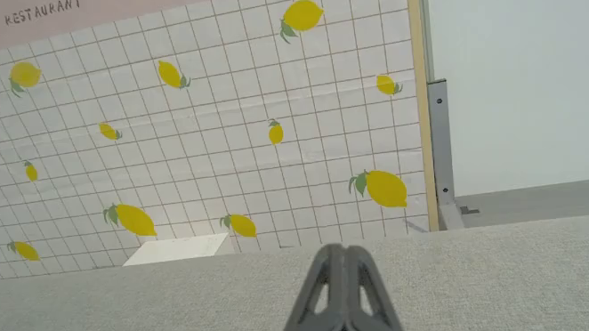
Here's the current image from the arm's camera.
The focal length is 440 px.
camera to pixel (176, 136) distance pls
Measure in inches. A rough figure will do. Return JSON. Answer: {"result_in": 38}
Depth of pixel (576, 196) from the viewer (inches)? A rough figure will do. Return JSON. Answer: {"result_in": 41}
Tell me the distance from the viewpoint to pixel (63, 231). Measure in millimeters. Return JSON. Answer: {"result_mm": 1122}
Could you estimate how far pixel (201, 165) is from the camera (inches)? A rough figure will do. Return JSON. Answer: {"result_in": 39}
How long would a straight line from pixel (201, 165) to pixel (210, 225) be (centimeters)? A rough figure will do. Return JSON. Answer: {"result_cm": 15}
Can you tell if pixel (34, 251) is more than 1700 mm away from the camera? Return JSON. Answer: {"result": false}
